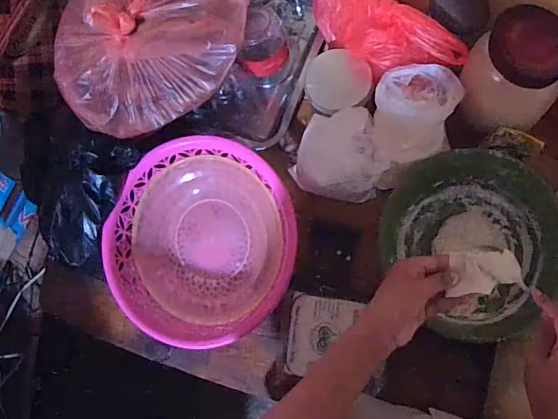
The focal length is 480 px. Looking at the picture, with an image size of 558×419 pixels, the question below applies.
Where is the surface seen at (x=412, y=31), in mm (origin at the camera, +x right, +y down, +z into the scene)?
(149, -211, 518)

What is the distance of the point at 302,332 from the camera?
58.6cm

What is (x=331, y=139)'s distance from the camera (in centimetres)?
56.1

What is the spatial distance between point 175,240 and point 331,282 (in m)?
0.232

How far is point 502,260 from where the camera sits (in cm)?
42.8

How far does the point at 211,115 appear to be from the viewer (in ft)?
2.385

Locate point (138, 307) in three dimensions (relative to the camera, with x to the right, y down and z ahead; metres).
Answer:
(-0.191, 0.125, 0.595)

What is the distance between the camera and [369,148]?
578 millimetres

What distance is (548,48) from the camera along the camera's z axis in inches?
18.01

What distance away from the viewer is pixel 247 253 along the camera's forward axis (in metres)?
0.651

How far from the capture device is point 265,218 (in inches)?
24.71

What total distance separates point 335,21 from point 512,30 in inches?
9.08

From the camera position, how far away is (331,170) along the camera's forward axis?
560 millimetres

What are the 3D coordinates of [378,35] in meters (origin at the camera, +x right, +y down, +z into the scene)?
(0.111, -0.208, 0.532)
